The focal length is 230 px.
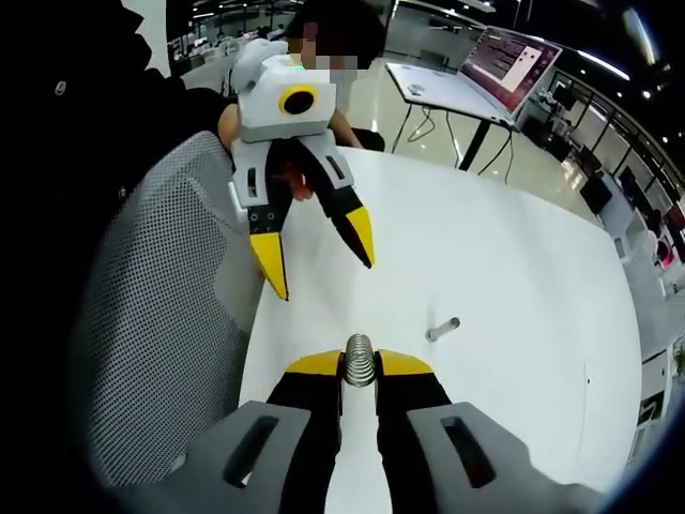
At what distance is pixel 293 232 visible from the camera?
12.13 inches

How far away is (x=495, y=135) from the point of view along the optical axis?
2.41m

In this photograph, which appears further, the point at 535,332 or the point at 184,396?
the point at 535,332

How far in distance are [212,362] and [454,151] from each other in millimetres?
2176

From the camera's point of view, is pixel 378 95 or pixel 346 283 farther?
pixel 378 95

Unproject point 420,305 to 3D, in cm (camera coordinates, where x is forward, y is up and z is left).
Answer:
(26.5, -6.5, -8.4)

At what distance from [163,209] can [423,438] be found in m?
0.23

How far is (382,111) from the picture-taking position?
2167 millimetres

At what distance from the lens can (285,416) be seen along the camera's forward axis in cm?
5.1

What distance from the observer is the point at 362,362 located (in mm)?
108

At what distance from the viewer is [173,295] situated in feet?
0.53

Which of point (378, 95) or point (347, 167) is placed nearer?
point (347, 167)

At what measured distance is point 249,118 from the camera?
12.4 cm

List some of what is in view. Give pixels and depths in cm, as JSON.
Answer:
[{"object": "spring", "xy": [360, 359], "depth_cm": 11.0}]

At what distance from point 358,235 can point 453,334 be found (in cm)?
17.9

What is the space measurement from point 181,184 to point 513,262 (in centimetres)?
47.1

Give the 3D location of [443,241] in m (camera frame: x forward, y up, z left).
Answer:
(0.325, 0.017, -0.140)

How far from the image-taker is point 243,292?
26.6 centimetres
